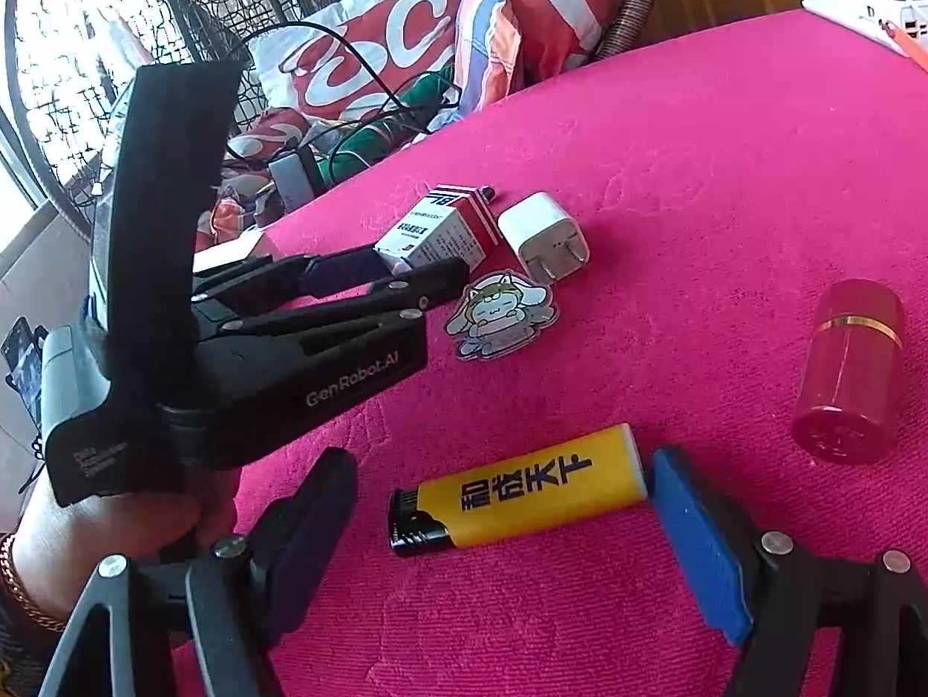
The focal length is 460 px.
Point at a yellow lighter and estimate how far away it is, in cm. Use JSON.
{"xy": [594, 474], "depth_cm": 11.3}
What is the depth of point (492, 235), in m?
0.210
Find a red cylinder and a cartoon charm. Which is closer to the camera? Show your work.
Red cylinder: at (845, 410), depth ≈ 7.8 cm
Cartoon charm: at (499, 316), depth ≈ 16.5 cm
Comparison: 7.8 < 16.5
Answer: red cylinder
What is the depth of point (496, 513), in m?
0.117
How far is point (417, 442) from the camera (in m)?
0.162
